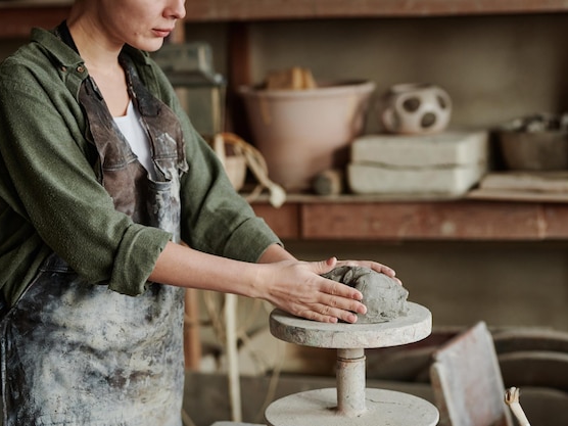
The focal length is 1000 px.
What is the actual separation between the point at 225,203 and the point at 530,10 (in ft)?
5.14

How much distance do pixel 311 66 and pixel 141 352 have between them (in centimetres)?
224

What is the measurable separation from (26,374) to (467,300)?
2.46 metres

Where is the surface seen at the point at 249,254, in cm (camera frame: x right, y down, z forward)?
(-7, 8, 203)

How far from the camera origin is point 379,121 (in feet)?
11.8

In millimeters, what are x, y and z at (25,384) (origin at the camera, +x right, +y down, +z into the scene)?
(-487, 323, 1893)

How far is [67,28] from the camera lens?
1.93 m

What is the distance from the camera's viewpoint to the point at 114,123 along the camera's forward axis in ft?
6.24

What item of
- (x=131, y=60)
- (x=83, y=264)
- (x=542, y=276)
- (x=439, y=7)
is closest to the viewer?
(x=83, y=264)

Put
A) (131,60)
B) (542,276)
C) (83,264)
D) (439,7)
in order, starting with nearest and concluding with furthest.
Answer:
1. (83,264)
2. (131,60)
3. (439,7)
4. (542,276)

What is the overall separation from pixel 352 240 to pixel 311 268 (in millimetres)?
2250

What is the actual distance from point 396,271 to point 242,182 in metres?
0.91

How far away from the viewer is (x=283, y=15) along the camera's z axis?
11.1 ft

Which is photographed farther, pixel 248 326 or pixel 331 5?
pixel 248 326

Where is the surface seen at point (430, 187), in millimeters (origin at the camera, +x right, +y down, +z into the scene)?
(482, -84, 3291)

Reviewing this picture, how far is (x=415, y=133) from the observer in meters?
3.51

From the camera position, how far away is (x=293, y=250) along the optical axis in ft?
13.9

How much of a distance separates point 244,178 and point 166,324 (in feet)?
5.26

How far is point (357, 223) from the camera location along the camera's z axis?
11.0ft

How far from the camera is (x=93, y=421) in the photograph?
1.93 metres

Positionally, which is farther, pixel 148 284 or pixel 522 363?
pixel 522 363

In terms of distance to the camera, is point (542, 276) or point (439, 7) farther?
point (542, 276)

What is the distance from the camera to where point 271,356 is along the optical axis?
4079mm
